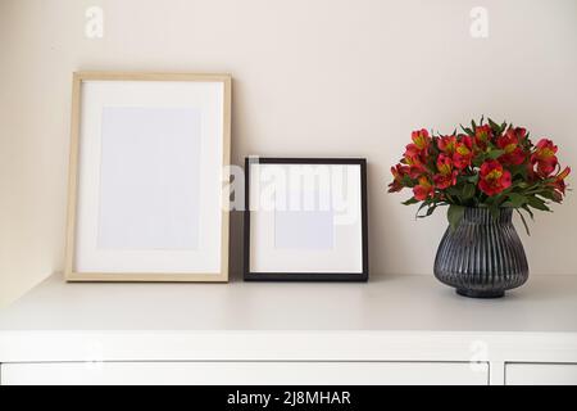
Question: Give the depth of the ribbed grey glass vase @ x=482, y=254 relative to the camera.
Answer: 180.0 cm

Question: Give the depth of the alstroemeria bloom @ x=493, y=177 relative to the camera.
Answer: 174.7 cm

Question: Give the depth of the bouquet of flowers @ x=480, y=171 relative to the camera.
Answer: 175.5 cm

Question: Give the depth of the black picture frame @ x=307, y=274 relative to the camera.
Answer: 196.2 cm

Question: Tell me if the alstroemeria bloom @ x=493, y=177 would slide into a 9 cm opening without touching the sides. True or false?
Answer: true

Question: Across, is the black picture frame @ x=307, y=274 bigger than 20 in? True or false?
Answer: false

